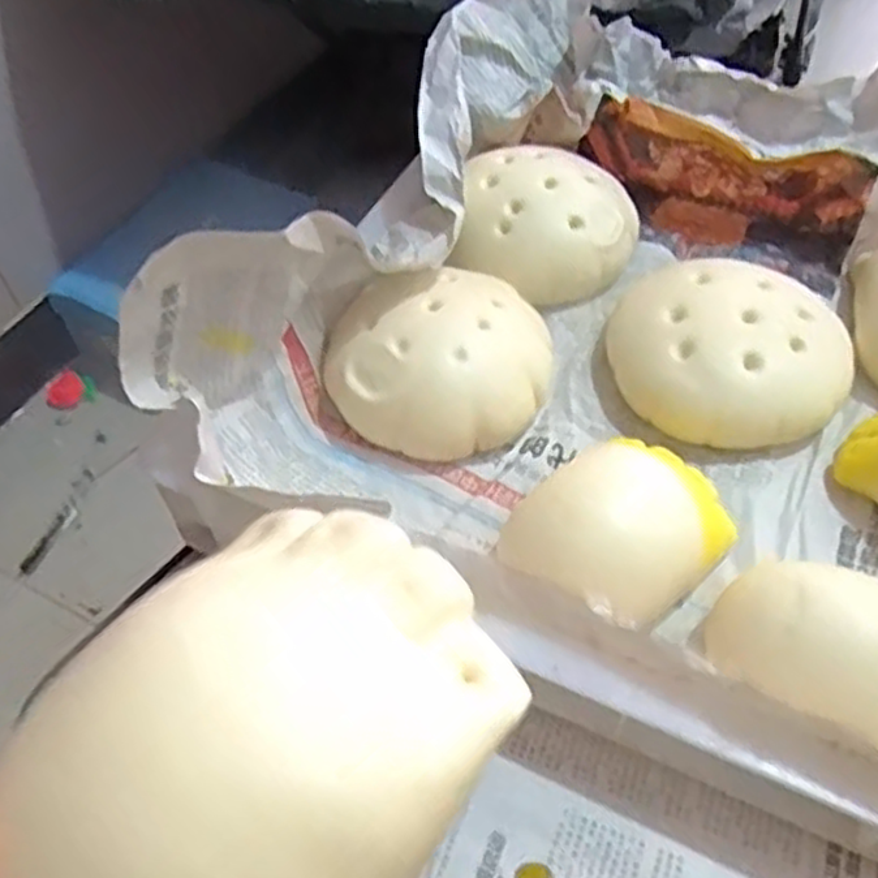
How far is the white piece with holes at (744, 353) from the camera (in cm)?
47.9
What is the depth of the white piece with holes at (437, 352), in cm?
47.4
